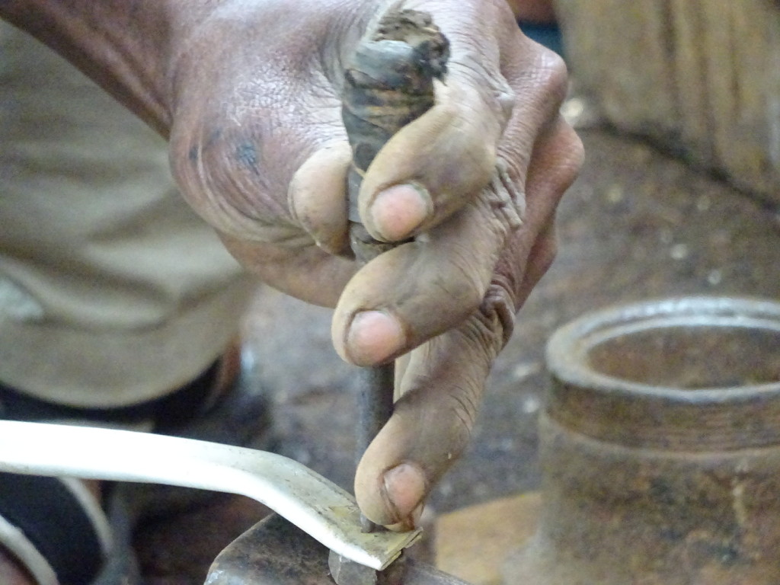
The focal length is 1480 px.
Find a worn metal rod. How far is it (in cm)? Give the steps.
Pixel: (369, 127)
Edge pixels: (365, 529), (396, 10)
Span in the image = √((396 - 365)² + (529 - 10)²) = 520 px
Actual span ≈ 12.0 cm
Depth = focal length · actual span / span in the image = 1480 · 12.0 / 520 = 34.2 cm
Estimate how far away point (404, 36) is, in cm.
34.0
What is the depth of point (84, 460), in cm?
40.6
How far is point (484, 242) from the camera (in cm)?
37.5
